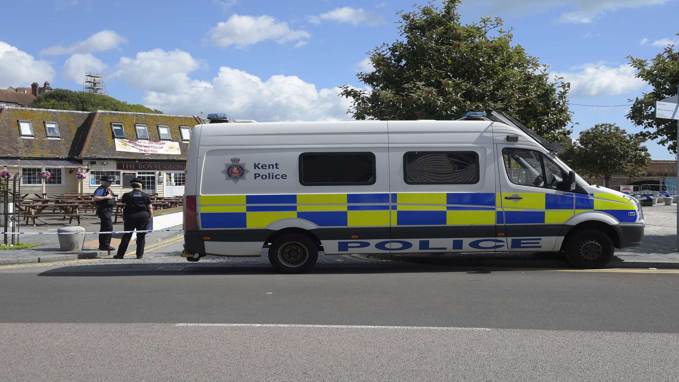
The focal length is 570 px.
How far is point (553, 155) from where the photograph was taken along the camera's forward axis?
376 inches

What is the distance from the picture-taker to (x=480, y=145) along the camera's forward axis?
9.26 m

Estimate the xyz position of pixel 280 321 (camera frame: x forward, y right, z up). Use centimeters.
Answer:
(592, -61, -136)

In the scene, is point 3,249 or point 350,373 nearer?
point 350,373

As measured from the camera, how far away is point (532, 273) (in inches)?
354

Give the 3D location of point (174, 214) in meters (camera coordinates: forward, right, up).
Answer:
(18.46, -5.36, -0.76)

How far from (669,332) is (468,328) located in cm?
187

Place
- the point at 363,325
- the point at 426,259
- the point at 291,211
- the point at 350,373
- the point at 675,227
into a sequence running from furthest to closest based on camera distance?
the point at 675,227 > the point at 426,259 > the point at 291,211 > the point at 363,325 > the point at 350,373

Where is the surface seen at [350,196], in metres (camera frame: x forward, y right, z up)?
(9.16, 0.18, -0.08)

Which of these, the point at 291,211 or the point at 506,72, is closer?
the point at 291,211

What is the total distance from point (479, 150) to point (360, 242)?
2.45 m

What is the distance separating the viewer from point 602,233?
9313mm

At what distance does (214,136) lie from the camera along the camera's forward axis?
924cm

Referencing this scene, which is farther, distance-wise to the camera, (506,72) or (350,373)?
(506,72)

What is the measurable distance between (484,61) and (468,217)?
208 inches

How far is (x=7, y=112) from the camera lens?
36.3 meters

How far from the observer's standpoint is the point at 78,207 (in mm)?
20966

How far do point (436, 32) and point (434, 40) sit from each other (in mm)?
193

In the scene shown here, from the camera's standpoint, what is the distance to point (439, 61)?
1315cm

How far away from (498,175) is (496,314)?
3.61 meters

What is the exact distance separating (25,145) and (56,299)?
33.3 metres

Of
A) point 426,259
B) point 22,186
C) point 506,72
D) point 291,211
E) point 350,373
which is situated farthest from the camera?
point 22,186

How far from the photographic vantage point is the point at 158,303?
6.89m
